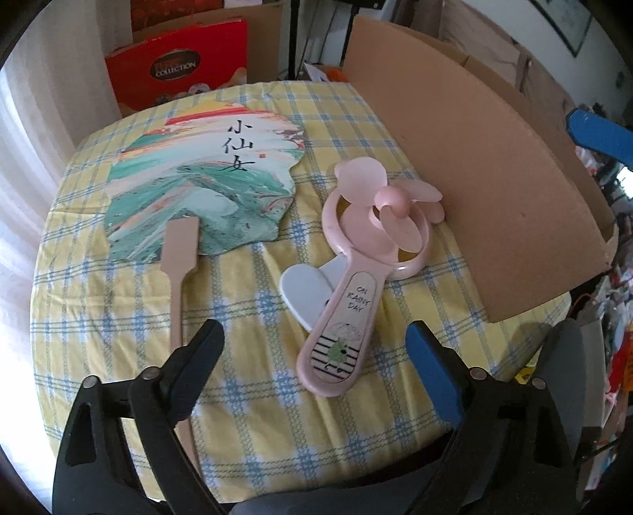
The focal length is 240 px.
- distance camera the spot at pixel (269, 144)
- 19.7 centimetres
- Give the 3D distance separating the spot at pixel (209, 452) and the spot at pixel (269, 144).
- 23.3 centimetres
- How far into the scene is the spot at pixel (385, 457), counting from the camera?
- 10.2 centimetres
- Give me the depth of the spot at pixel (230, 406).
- 11.0 centimetres
